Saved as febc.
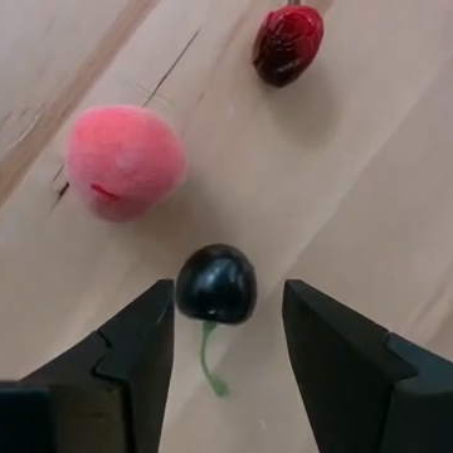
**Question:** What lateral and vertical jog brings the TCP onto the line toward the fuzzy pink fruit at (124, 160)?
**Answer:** 2.9 cm to the left; 3.7 cm up

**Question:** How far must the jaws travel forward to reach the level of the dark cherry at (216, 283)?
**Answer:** 1.1 cm

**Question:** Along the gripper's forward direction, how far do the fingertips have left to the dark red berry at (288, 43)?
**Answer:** 3.1 cm

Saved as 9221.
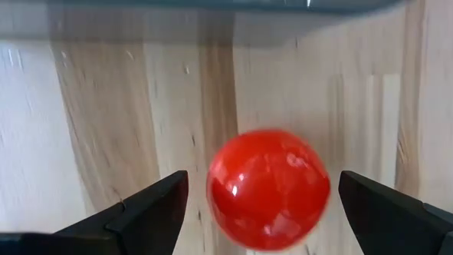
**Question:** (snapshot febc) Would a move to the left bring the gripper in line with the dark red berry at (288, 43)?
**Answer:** No

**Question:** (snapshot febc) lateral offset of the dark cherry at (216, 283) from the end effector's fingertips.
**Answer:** 0.5 cm to the left

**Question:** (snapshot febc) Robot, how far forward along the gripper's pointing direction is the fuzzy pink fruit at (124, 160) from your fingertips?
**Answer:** 0.5 cm

